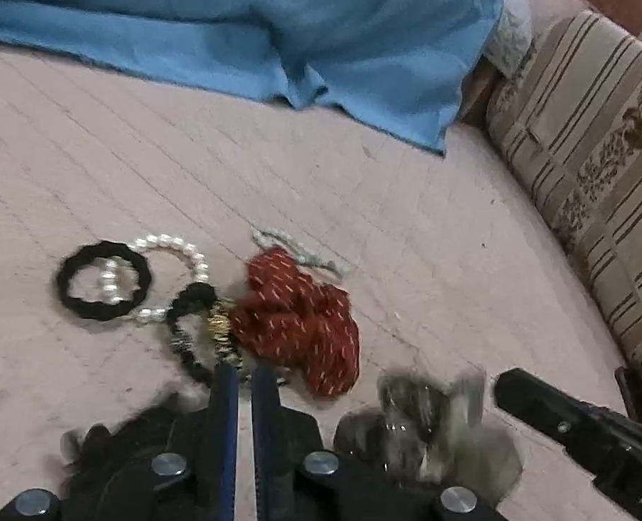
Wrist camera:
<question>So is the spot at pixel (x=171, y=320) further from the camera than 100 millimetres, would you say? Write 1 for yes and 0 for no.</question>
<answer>1</answer>
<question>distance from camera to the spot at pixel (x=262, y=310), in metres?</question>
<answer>Its depth is about 0.254 metres.</answer>
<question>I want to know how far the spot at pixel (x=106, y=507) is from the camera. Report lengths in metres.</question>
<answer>About 0.062 metres from the camera.</answer>
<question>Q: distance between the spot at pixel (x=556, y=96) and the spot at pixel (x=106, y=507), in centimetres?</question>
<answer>It's about 75.2 centimetres.</answer>
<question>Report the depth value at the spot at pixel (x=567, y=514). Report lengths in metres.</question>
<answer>I'd say 0.293 metres.</answer>
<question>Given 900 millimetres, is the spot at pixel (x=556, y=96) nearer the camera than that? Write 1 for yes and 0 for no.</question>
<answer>1</answer>
